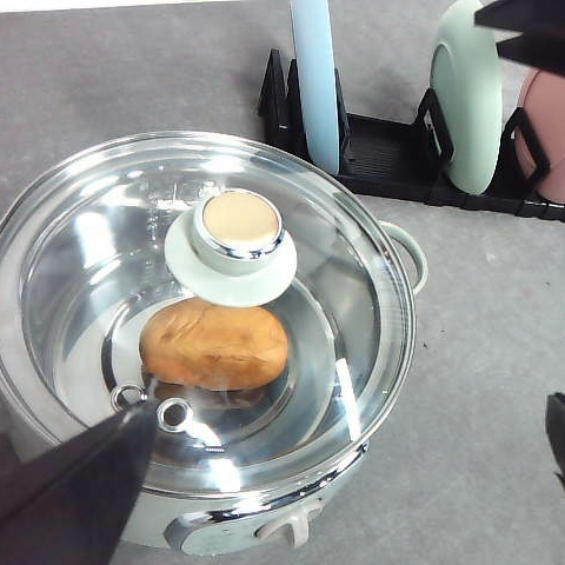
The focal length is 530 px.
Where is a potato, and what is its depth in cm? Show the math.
Position in the image: (208, 346)
Opposite edges: (142, 334), (286, 356)
Span in pixels = √((286 − 142)² + (356 − 334)²) = 146 px
Real span ≈ 9.3 cm
Depth = focal length × real span / span in pixels = 530 × 9.3 / 146 = 33.8 cm
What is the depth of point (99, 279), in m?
0.366
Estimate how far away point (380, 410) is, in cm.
31.3
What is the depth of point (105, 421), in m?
0.107
